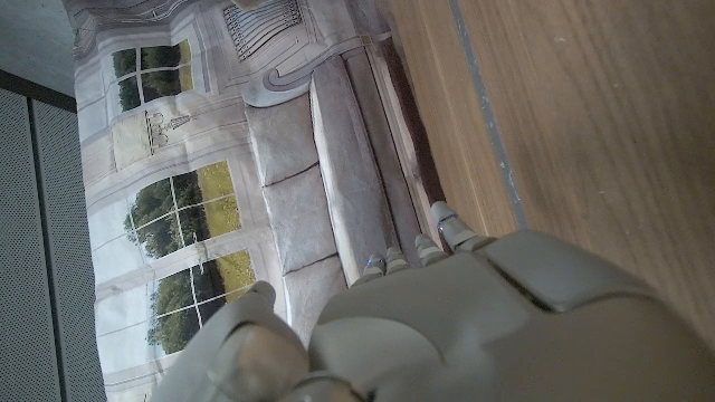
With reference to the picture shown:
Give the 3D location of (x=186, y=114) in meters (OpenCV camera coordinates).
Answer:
(-0.390, -0.201, 0.583)

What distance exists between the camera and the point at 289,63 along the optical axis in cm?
57.8

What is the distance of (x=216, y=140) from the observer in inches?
22.47

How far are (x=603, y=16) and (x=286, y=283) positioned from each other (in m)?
0.53

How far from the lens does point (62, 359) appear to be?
1.02 metres

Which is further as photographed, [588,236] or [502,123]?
[502,123]

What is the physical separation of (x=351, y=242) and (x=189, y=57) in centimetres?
61.3

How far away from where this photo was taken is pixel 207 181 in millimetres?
558

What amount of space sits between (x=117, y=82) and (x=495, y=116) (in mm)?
835

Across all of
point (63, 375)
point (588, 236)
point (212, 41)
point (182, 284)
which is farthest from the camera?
point (63, 375)

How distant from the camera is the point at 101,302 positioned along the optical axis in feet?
1.92

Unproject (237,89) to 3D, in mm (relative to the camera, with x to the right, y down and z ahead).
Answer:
(-277, -261, 599)

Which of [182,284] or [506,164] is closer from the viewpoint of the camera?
[506,164]

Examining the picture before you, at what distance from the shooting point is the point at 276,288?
1.744ft

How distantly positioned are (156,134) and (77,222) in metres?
0.94

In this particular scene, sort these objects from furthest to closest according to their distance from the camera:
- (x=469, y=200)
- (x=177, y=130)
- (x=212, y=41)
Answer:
(x=212, y=41) > (x=177, y=130) > (x=469, y=200)

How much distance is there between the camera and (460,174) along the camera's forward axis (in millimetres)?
368

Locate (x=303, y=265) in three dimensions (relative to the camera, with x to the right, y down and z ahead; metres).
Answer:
(-0.100, 0.109, 0.511)

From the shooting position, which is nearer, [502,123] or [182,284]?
[502,123]

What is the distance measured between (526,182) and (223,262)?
546 mm

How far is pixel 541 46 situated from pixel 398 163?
34.9 cm

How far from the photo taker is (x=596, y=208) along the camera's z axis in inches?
5.74

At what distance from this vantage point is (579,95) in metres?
0.14
